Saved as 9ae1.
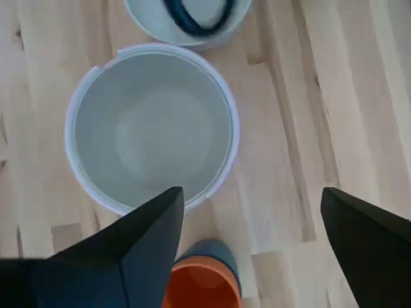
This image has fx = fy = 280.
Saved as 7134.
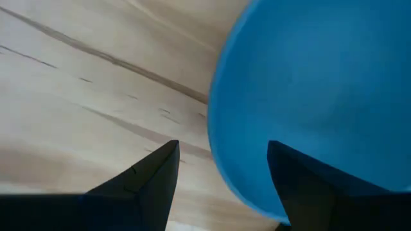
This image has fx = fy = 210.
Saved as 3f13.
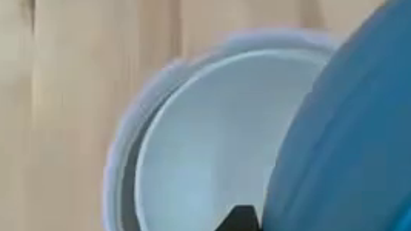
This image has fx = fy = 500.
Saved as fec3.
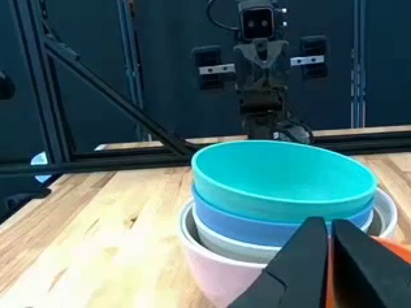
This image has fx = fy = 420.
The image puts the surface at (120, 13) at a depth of 65.9 in.
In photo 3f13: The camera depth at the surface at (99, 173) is 15.1 in.
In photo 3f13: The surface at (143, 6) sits 16.6 in from the camera.
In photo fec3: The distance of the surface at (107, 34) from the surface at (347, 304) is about 68.9 in.
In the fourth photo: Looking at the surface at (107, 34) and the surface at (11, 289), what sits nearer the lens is the surface at (11, 289).
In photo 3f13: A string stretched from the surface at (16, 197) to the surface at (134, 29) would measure 6.5 in.
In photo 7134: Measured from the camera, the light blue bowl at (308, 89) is 6.8 in away.
